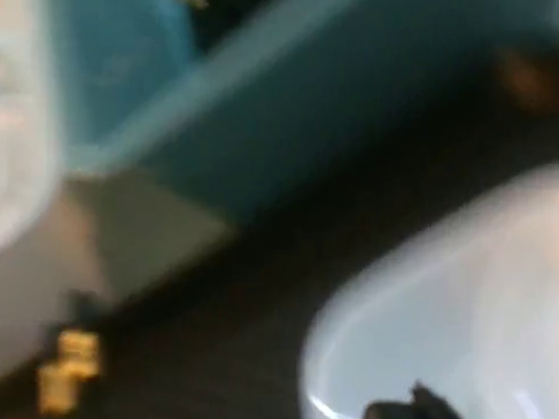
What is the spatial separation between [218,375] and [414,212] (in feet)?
0.334

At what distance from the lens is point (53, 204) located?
1.351 feet

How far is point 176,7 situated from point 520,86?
0.243 m

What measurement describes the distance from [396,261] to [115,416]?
0.137m

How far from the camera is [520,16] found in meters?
0.409

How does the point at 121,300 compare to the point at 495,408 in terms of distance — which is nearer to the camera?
the point at 495,408

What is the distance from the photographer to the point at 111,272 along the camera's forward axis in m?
0.456

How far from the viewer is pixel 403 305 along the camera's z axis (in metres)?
0.351

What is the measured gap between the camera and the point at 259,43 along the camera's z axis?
380 mm

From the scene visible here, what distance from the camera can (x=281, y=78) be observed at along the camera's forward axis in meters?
0.387

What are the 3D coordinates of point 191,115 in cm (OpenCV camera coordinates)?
(-3.3, -3.5, 38.7)

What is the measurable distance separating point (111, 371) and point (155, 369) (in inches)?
1.01

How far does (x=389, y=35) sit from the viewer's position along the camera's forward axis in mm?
390

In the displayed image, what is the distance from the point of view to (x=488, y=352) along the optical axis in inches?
13.43

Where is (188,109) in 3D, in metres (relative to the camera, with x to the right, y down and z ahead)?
(-0.033, -0.037, 0.384)

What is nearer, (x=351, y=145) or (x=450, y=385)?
(x=450, y=385)

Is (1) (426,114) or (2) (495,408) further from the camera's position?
(1) (426,114)

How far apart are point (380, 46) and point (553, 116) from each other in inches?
2.89

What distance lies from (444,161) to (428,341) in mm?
107

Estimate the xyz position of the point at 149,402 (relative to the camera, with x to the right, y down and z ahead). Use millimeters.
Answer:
(-54, 81, 436)

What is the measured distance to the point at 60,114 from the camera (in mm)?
425
